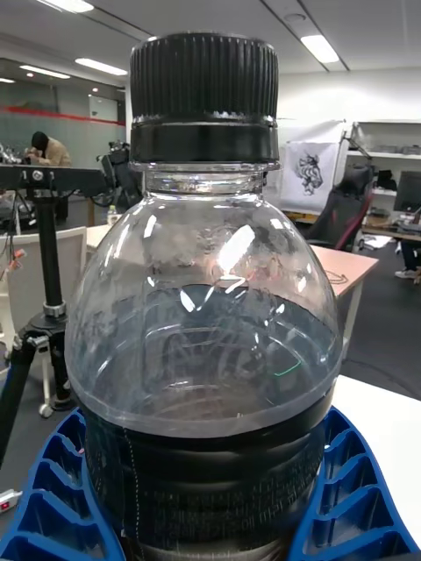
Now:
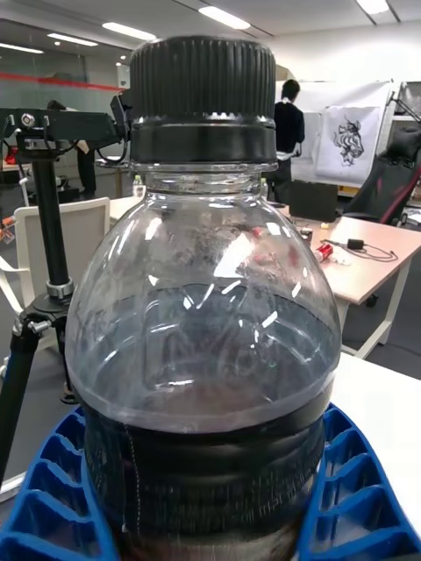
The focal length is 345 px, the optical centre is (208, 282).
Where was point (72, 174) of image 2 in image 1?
hidden
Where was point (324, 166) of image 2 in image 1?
[287, 196]
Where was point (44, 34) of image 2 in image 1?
[16, 66]
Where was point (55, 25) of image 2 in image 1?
[28, 58]
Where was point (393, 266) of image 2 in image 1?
[343, 287]
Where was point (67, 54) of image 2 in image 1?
[39, 85]
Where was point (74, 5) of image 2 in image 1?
[48, 41]
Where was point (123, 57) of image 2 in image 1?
[95, 89]
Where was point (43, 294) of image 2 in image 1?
[39, 314]
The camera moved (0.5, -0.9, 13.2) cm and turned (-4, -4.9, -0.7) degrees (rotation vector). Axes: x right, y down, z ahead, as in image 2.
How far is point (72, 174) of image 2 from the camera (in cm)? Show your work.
Same point in image 1: hidden, so can't triangulate
Estimated depth ≈ 559.6 cm
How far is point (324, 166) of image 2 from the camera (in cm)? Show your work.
Same point in image 1: (287, 196)
Lens distortion: small
Corrected for the turn = (287, 196) rotated by (4, 4.9, 0.7) degrees = (322, 169)
Parallax in y = 169 − 166 = 3 px, too small to triangulate
Estimated depth ≈ 562.1 cm
